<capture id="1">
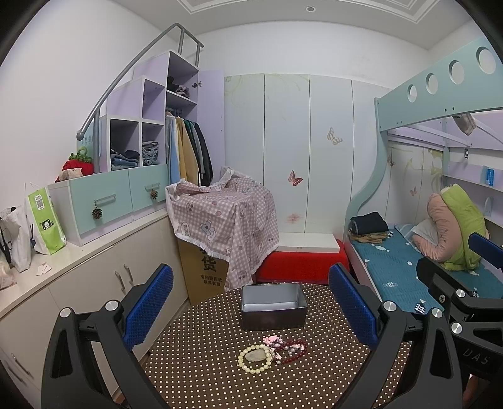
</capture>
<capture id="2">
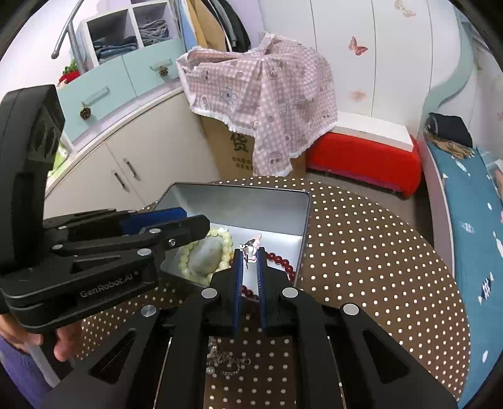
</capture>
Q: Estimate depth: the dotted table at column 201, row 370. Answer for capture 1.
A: 27 centimeters.
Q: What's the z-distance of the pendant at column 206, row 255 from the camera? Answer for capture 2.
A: 19 centimeters.
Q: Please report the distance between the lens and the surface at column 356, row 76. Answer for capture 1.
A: 129 centimeters.
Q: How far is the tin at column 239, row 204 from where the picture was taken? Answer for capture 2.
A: 19 centimeters.
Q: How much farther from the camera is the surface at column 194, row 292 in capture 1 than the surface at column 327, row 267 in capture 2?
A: 111 centimeters.
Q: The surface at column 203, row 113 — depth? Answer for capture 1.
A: 157 centimeters.
